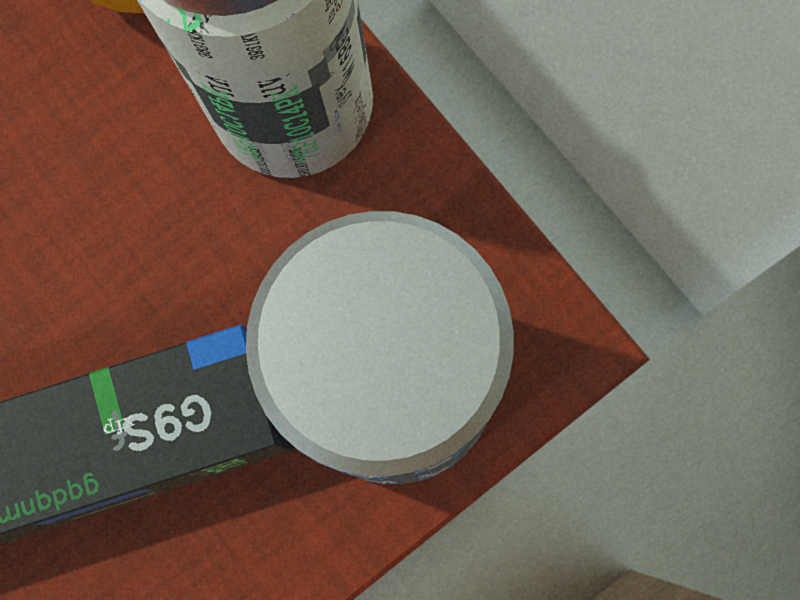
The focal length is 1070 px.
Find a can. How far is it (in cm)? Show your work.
Location: (380, 346)
Endpoints: (256, 294), (503, 393)
Apparent size = sqrt((503 - 256)^2 + (393 - 294)^2) = 266 px
True size ≈ 7.3 cm
Distance from the camera = focal length * true size / apparent size = 1070 * 7.3 / 266 = 29.4 cm
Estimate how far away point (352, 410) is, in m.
0.287
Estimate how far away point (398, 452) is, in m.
0.284
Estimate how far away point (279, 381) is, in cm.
28.9
